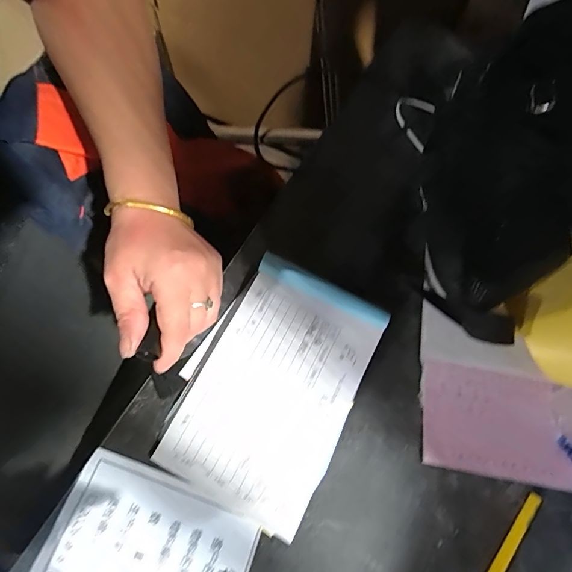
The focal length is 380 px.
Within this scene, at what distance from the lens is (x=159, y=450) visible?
0.31 m

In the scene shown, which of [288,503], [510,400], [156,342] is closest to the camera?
[156,342]

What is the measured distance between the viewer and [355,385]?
339mm

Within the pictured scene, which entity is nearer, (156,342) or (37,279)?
(156,342)

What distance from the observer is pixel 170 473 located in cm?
30.9

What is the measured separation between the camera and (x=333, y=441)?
32.5cm

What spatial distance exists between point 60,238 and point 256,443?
241mm

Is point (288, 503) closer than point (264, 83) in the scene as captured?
Yes

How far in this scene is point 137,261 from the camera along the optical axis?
0.820 ft

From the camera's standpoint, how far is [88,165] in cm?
35.8

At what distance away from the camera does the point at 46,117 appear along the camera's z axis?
1.050 ft

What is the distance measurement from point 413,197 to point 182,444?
0.34 m

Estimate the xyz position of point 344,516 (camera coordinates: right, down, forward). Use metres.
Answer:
(0.047, 0.186, 0.307)

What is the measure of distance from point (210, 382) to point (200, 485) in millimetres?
81

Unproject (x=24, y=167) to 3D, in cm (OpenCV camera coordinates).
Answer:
(-20.7, -9.4, 30.1)

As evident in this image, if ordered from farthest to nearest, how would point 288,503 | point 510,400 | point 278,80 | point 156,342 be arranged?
point 278,80, point 510,400, point 288,503, point 156,342

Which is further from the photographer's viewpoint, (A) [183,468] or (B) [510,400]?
(B) [510,400]

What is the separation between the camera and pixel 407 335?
1.235 feet

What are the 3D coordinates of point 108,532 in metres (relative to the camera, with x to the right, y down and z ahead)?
(-0.137, 0.190, 0.293)

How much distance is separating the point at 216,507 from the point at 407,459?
0.536ft

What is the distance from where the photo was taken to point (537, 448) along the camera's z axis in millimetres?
330

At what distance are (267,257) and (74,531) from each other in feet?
0.88

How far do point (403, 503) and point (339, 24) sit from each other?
0.84 metres
